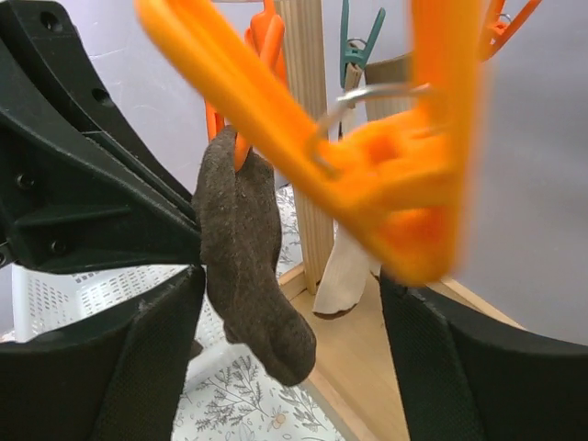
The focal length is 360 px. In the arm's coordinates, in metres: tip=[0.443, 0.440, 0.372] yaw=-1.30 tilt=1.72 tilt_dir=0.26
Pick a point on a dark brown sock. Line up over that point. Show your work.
Dark brown sock: at (235, 207)
Spot straight below the gripper: (298, 314)
Gap right in the image ~ -0.016 m
Gap up in the image ~ 0.000 m
Image right, in the arm's axes = (cos(yaw), sin(yaw)) = (cos(-1.30), sin(-1.30)) = (0.267, -0.964)
Image up, in the arm's axes = (-sin(yaw), cos(yaw)) = (0.964, 0.267)
Move = gap right * image right + gap up * image up = -0.016 * (0.267, -0.964) + 0.000 * (0.964, 0.267) = (-0.004, 0.015) m
New position = tip + move = (0.443, 0.440) + (-0.004, 0.015) = (0.439, 0.455) m
Distance to move = sqrt((-0.004)**2 + 0.015**2) = 0.016 m
Lined up before moving (within 0.02 m)? 0.016 < 0.02, so yes
